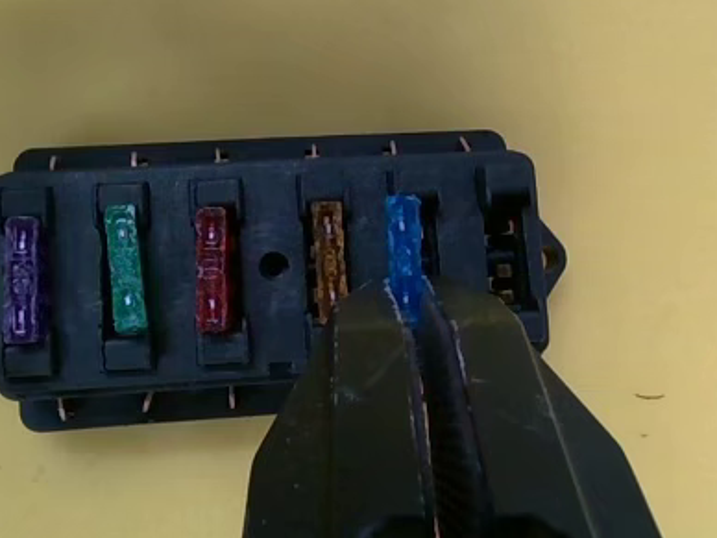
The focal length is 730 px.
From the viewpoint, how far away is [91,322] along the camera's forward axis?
11.6 centimetres

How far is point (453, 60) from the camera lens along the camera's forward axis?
15.3 centimetres

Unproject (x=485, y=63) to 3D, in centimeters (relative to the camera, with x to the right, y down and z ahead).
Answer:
(2.7, -4.4, 15.3)

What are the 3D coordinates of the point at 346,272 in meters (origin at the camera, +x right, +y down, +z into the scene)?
(-0.002, 0.000, 0.120)

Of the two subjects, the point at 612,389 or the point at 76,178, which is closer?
the point at 76,178

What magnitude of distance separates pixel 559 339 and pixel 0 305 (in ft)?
0.343

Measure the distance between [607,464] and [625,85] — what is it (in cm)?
11.3

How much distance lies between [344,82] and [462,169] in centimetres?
3.8

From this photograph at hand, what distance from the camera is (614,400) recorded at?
14.9 cm

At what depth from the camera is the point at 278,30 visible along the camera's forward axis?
14.9 centimetres

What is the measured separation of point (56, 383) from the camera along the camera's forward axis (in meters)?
0.116

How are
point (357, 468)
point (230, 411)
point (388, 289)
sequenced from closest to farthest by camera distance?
point (357, 468) < point (388, 289) < point (230, 411)

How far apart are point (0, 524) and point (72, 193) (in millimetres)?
64

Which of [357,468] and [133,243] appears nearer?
[357,468]

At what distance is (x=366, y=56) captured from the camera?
15.1 centimetres

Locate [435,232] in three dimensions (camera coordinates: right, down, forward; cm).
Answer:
(1.3, -0.6, 12.4)

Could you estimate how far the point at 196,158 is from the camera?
13.7 cm

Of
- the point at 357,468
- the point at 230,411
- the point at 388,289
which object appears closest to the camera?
the point at 357,468

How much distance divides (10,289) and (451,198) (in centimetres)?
7.3

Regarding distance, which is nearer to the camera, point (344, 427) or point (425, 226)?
point (344, 427)

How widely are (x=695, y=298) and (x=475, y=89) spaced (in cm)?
6.4

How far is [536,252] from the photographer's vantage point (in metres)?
0.127

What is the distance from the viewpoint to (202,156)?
0.138 meters
